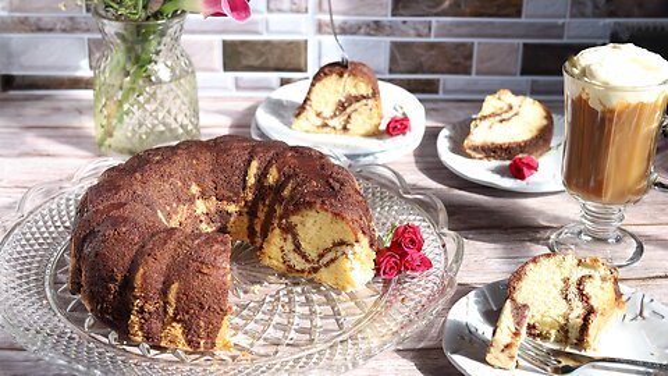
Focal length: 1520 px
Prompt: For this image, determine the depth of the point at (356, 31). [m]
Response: 1.67 m.

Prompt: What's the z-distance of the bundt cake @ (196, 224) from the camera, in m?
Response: 1.37 m.

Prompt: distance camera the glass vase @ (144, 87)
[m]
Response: 1.51 m.

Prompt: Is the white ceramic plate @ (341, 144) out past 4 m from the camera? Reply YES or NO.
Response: NO.

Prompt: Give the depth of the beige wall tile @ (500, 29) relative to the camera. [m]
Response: 1.68 m.

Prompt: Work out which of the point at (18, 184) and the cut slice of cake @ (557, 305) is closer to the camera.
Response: The cut slice of cake @ (557, 305).

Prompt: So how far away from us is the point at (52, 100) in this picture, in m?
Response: 1.68 m.

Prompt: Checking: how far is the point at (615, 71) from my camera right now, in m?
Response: 1.31 m.

